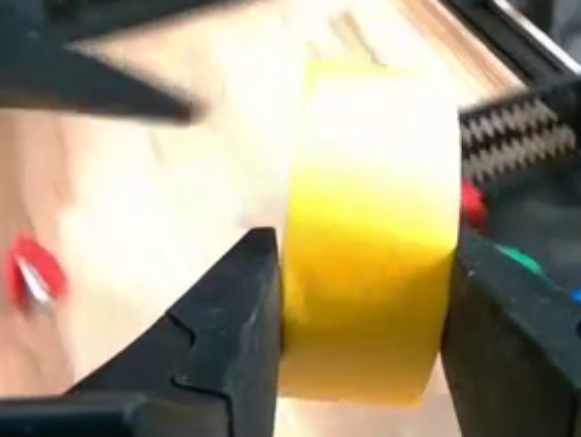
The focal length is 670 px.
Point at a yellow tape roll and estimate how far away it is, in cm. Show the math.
Position in the image: (378, 172)
Opposite edges: (351, 399), (390, 72)
Apparent size = √((390 - 351)² + (399 - 72)²) = 329 px
Physical size ≈ 5.0 cm
Depth = focal length × physical size / apparent size = 670 × 5.0 / 329 = 10.2 cm
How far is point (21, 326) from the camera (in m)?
0.35
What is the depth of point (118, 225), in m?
0.40
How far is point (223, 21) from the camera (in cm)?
54.3
